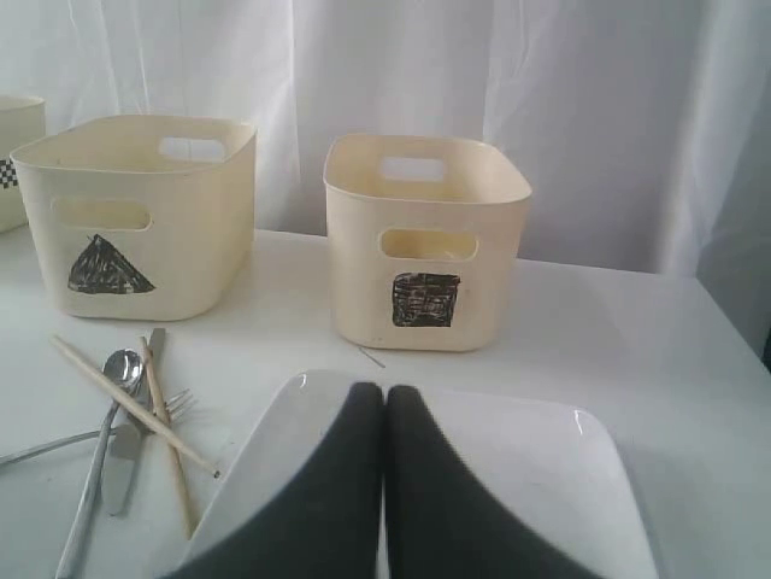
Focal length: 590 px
L/R of the large white square plate located at [529, 483] w.r.t. gripper:
Right.
the large white square plate located at [529, 483] forward distance from tips along the tool axis:
8.6 inches.
